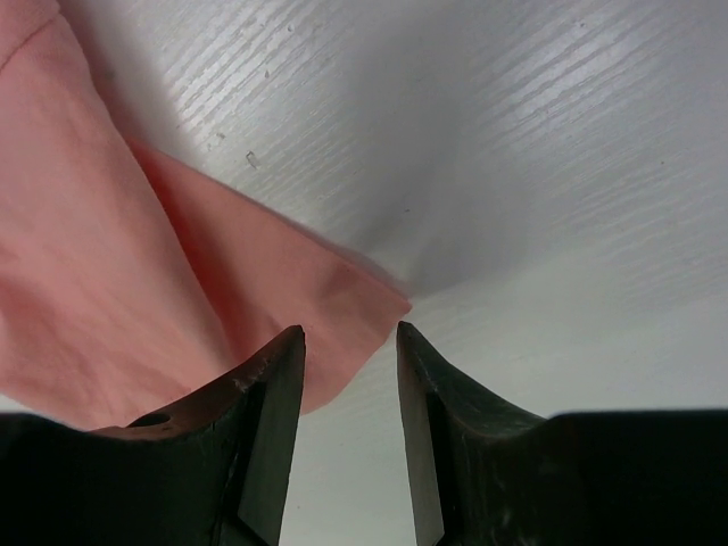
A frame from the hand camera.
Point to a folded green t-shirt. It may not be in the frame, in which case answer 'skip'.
skip

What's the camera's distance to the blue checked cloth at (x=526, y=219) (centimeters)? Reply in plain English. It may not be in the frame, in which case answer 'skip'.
skip

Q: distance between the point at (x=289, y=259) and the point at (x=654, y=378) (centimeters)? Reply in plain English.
The segment joining the point at (x=289, y=259) and the point at (x=654, y=378) has a length of 14.2 centimetres.

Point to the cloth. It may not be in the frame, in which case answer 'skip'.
(x=341, y=303)

